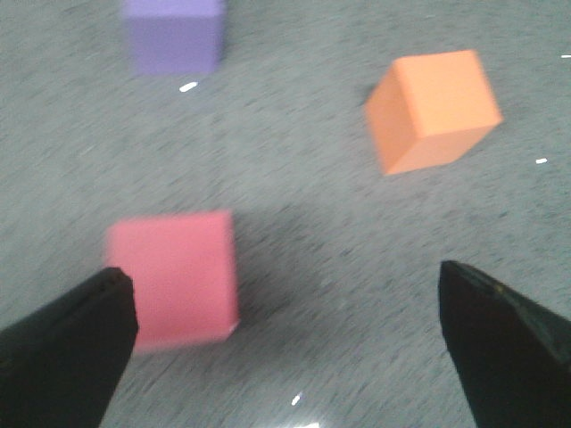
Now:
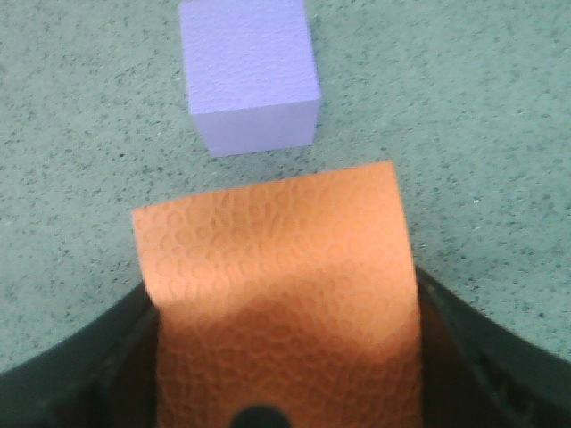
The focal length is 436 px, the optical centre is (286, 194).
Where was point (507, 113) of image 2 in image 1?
[352, 60]
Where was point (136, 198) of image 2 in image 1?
[65, 98]
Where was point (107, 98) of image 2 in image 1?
[44, 25]
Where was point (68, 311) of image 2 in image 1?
[2, 177]
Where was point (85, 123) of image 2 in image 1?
[24, 42]
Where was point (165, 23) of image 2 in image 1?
out of view
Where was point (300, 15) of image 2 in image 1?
out of view
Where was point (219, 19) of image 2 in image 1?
out of view
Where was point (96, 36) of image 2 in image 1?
out of view
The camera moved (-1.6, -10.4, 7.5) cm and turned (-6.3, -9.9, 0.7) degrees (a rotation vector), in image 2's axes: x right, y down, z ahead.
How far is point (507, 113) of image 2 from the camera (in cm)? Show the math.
In image 1: (352, 60)
Lens distortion: small
With the camera's turn undone = (352, 60) rotated by (6.3, 9.9, -0.7) degrees = (435, -3)
Parallax in y = -3 − 113 = -116 px
Pixels from centre = -3 − 194 = -197 px
Depth = (focal length × move down − pixels from centre × move ahead) ÷ parallax = (436 × (-10.4) − (-197) × 7.5) ÷ (-116) = (-4534.4 − (-1477.5)) ÷ (-116) = -3056.9 ÷ (-116) = 26.4 cm
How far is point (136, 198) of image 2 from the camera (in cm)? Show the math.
In image 1: (65, 98)
Lens distortion: small
With the camera's turn undone = (65, 98) rotated by (6.3, 9.9, -0.7) degrees = (147, 57)
Parallax in y = 57 − 198 = -141 px
Pixels from centre = 57 − 194 = -137 px
Depth = (focal length × move down − pixels from centre × move ahead) ÷ parallax = (436 × (-10.4) − (-137) × 7.5) ÷ (-141) = (-4534.4 − (-1027.5)) ÷ (-141) = -3506.9 ÷ (-141) = 24.9 cm
